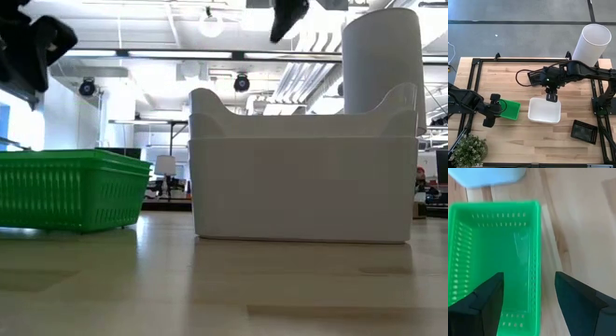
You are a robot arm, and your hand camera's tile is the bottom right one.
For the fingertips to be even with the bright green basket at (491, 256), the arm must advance 126 mm.
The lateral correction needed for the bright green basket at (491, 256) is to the left.
